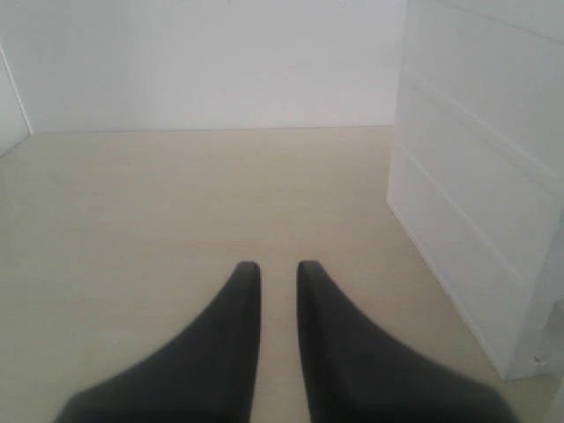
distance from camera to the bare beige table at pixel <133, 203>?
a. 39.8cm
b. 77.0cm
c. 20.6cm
a. 39.8cm
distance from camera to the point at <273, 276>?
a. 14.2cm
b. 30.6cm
b. 30.6cm
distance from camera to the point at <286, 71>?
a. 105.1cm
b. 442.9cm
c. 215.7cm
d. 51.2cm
d. 51.2cm
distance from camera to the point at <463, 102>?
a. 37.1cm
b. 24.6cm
b. 24.6cm
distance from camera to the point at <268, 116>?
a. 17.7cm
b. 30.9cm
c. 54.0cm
c. 54.0cm
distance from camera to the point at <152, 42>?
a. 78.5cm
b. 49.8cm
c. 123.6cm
b. 49.8cm
